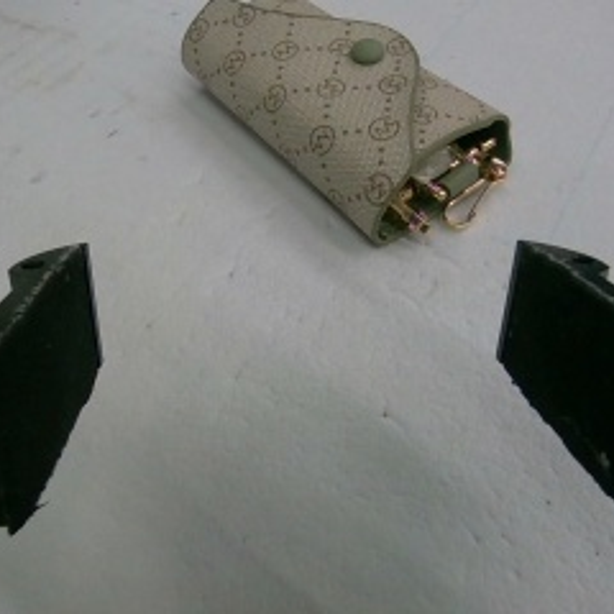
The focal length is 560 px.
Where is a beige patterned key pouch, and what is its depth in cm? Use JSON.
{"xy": [397, 144], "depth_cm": 14.9}
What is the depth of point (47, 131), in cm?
20.3
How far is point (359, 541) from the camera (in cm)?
11.8
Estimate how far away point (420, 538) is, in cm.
11.9
